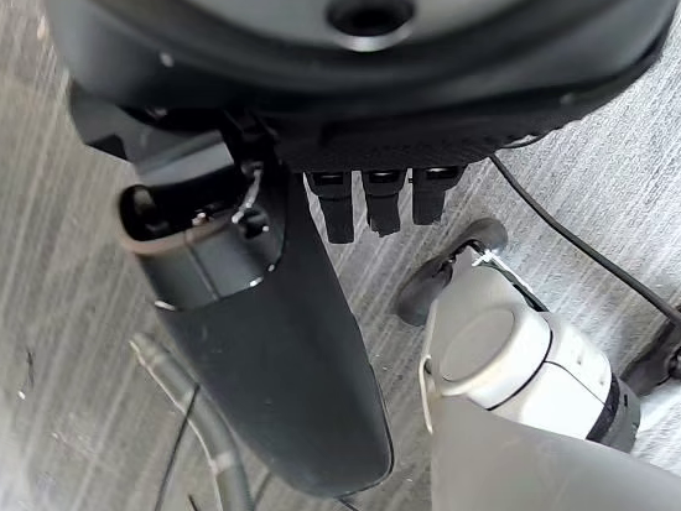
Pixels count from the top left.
> I need to know which is nearer the camera, the spot at (40, 191) or the spot at (562, 279).
spot at (562, 279)
> Depth difference? the spot at (94, 223) vs. the spot at (623, 394). Give it in m. Digits only.
0.426
> How far is the spot at (296, 6) from me, looking through this camera in m? Digits only.
0.039
> Which one's further back, the spot at (14, 192) or the spot at (249, 418)?
spot at (14, 192)
> what is distance between the spot at (249, 418) and the spot at (296, 6)
Give it in m. Digits only.
0.069
